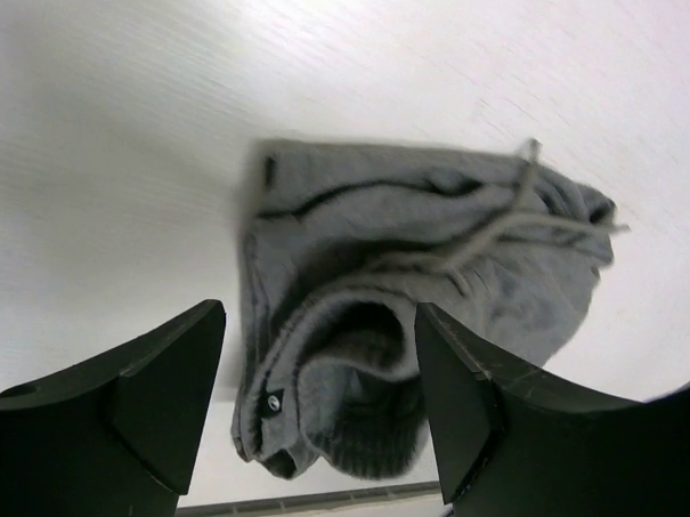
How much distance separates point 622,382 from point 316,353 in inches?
21.45

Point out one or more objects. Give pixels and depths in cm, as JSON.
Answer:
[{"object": "thin drawstring", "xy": [513, 217], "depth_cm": 27.6}, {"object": "shorts", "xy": [433, 268], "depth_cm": 24.5}]

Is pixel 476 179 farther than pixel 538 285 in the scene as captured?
No

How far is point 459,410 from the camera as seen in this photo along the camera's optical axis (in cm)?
9.6

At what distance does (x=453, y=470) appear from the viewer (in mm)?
101

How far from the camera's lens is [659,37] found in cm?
25.7

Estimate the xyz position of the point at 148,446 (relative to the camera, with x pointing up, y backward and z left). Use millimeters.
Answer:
(-40, -92, 41)

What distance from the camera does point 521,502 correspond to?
69 mm

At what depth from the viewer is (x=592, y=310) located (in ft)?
1.424

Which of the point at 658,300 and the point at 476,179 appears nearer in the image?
the point at 476,179

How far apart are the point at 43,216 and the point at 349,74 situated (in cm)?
14.6

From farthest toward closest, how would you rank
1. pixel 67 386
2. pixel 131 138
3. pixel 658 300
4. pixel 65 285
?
1. pixel 658 300
2. pixel 65 285
3. pixel 131 138
4. pixel 67 386

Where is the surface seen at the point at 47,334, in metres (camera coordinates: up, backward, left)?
(-0.039, -0.218, 0.150)

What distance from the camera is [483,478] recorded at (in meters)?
0.082

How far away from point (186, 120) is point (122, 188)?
4.1cm

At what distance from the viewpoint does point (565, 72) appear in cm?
24.5

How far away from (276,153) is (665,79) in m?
0.254

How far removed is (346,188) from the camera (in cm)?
22.6
